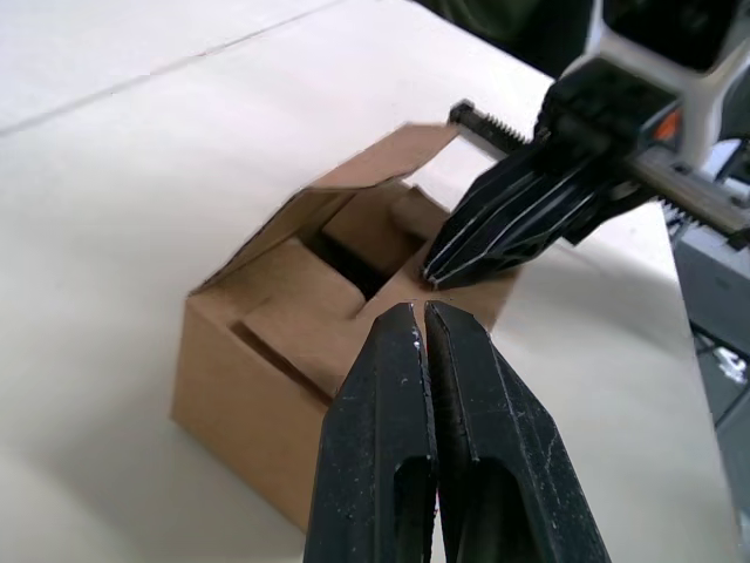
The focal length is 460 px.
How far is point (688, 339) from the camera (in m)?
0.292
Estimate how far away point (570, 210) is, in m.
0.149
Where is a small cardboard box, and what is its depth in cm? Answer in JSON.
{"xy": [277, 327], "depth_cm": 11.4}
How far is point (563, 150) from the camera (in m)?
0.156
